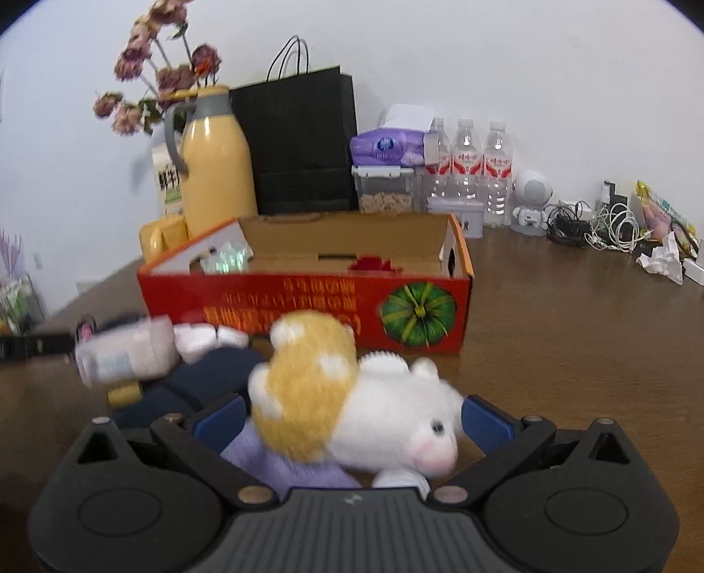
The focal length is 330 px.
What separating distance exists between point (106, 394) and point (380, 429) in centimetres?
25.3

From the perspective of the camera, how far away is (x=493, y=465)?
0.061 meters

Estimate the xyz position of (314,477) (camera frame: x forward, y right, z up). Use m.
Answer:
(0.157, -0.020, -0.102)

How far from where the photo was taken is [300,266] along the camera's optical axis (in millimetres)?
473

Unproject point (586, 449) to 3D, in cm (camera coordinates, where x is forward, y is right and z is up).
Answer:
(5.9, 5.8, -3.9)

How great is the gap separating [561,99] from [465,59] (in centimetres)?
22.1

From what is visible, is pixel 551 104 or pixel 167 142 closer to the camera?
pixel 167 142

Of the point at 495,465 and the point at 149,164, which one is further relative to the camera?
the point at 149,164

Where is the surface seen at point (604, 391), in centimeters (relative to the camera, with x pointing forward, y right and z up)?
(20.0, 20.3, -7.8)

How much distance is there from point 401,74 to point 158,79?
0.487m

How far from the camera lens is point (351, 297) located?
25.7cm

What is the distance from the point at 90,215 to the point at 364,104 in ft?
3.314

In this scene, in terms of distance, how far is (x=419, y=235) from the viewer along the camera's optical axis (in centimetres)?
45.2

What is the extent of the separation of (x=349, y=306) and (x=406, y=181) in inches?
14.38

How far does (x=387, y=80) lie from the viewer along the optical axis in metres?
0.602

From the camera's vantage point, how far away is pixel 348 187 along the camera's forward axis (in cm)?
60.6

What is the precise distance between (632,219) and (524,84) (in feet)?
1.174

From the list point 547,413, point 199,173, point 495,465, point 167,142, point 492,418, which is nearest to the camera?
point 495,465

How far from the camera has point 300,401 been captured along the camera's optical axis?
0.490 feet

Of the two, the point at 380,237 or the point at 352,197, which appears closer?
the point at 380,237

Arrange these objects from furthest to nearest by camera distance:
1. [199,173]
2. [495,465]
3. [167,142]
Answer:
1. [199,173]
2. [167,142]
3. [495,465]

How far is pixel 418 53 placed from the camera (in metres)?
0.563

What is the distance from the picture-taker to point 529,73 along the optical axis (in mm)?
522
